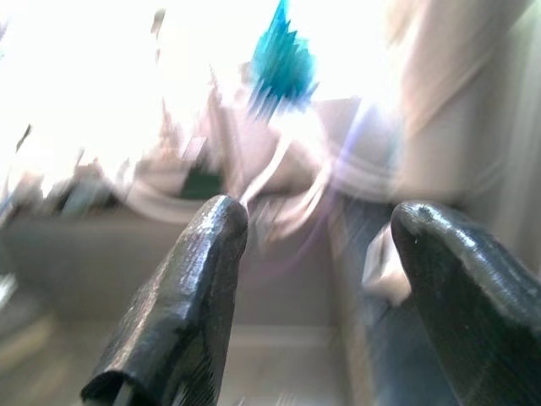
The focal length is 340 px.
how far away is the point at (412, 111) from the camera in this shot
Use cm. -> approximately 29.4 cm
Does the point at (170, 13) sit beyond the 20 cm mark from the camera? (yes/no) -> yes
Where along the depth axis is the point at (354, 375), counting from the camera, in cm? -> approximately 20.5 cm
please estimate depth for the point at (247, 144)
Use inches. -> approximately 18.6 in
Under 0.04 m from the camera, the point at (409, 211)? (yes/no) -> no
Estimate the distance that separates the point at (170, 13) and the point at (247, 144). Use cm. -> approximately 18.2 cm
